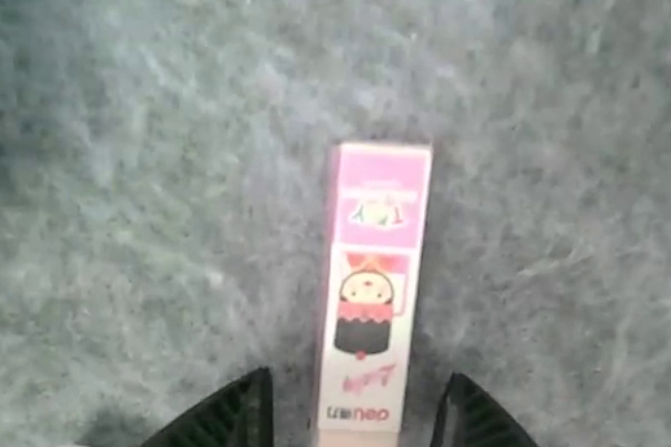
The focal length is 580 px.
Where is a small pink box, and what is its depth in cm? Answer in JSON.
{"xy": [377, 212], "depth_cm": 11.1}
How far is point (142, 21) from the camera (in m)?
0.115
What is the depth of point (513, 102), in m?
0.121
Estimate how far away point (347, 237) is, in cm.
11.1
